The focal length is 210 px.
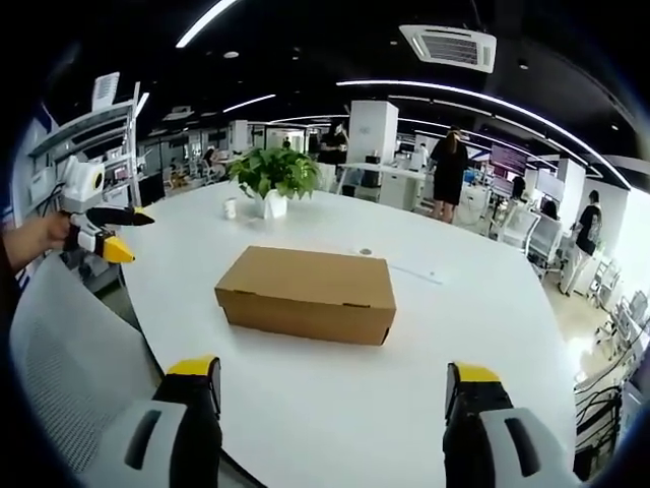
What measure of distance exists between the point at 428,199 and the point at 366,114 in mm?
3656

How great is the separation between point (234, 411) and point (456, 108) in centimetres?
659.8

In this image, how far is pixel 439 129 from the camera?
5.181m

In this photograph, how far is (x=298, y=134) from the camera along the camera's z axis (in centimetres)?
568.8

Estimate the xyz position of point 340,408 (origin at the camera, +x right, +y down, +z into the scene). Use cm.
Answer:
(1.1, 20.6, 25.1)

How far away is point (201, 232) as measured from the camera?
734 millimetres

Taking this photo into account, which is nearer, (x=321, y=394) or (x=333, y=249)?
(x=321, y=394)

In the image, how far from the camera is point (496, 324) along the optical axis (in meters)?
0.389

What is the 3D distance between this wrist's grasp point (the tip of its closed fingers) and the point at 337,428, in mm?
193

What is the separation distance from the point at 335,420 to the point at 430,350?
21.3 cm

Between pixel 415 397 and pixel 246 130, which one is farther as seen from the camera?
pixel 246 130

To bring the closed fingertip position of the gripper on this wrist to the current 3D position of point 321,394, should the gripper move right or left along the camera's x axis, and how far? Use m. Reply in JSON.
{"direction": "left", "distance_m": 0.028}

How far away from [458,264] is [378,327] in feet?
1.540

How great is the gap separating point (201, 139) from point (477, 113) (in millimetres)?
7860

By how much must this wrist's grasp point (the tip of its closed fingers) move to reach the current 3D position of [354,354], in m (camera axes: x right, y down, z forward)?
(0.026, 0.101, 0.211)

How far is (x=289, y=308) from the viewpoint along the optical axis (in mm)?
325

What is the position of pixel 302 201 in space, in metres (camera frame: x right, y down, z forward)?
(-0.167, -0.328, 1.133)

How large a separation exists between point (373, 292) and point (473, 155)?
668.9cm

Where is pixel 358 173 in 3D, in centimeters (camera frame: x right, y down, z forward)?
(56.8, -199.6, 452.4)

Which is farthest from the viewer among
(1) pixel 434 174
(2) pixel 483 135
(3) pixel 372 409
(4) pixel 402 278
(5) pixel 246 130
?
(5) pixel 246 130

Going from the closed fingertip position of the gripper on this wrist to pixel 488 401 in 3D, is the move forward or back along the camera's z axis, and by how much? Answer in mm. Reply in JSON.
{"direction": "back", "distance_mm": 72}

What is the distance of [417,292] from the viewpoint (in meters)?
0.496

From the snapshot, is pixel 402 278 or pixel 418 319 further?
pixel 402 278

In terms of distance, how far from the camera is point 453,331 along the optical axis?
1.249 ft

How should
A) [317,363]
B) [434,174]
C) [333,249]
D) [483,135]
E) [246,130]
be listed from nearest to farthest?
1. [317,363]
2. [333,249]
3. [434,174]
4. [483,135]
5. [246,130]

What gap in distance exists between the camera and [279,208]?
2.866 feet

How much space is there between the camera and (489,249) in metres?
0.769
